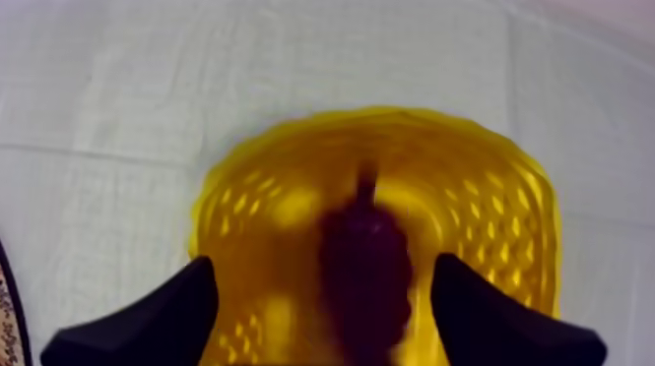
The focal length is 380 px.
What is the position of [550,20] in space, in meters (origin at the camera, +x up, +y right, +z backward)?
(0.155, 0.209, -0.293)

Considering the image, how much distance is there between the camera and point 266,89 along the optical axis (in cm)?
26.8

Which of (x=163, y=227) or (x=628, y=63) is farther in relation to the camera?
(x=628, y=63)

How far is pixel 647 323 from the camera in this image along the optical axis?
257 mm

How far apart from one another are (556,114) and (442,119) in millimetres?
111

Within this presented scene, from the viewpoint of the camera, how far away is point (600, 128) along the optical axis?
28.1 centimetres

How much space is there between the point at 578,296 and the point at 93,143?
411mm

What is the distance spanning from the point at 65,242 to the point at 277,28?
0.771ft

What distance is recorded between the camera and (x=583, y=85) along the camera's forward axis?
0.29 metres

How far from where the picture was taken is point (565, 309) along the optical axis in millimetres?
258

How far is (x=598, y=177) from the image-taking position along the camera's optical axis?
0.27m

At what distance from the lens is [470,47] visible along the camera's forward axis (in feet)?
0.93

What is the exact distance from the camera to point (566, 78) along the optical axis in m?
0.29

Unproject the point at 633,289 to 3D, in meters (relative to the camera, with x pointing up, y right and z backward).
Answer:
(-0.100, 0.284, -0.261)

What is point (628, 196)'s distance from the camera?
27.3cm

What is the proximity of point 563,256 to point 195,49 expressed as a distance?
33.7 centimetres

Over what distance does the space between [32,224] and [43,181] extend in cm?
3.7

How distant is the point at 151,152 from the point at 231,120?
0.07 meters

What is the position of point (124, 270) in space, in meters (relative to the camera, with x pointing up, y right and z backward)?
(-0.063, -0.148, -0.245)

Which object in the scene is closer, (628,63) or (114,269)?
(114,269)

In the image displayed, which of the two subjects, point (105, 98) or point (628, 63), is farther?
point (628, 63)
